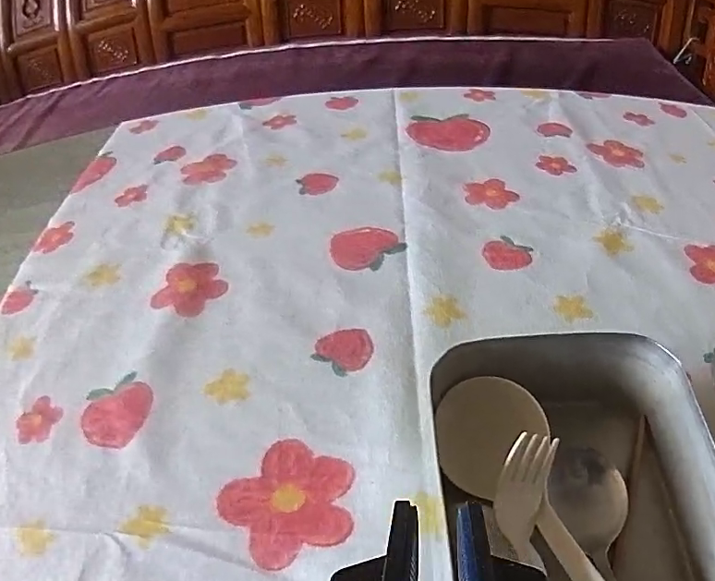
- Let me know whether pixel <365, 59> is farther from the camera than 200 centimeters. Answer yes or no.
= No.
- Let me know whether pixel <551, 516> is farther from the camera than 51 centimeters. Answer yes or no.
= No.
- Let me know whether pixel <657, 460> is farther from the camera than 36 centimeters. Answer yes or no.
= No.
- Let me know whether pixel <370, 142> is farther from the camera than 100 centimeters. Answer yes or no.
= No.
- Let me know whether pixel <148, 33> is farther from the camera than 200 centimeters. Answer yes or no.
= No.
- Let me know whether pixel <139, 534> is farther from the camera than 60 centimeters. Answer yes or no.
= No.
